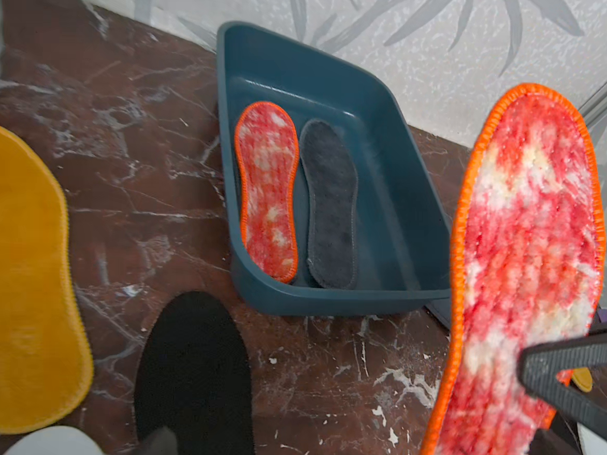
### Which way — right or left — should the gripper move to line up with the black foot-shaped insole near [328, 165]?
left

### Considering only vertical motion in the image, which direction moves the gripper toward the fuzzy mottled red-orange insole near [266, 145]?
up

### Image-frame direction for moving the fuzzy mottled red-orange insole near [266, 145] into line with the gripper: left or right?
right

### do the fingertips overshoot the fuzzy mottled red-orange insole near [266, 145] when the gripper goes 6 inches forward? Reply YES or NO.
NO

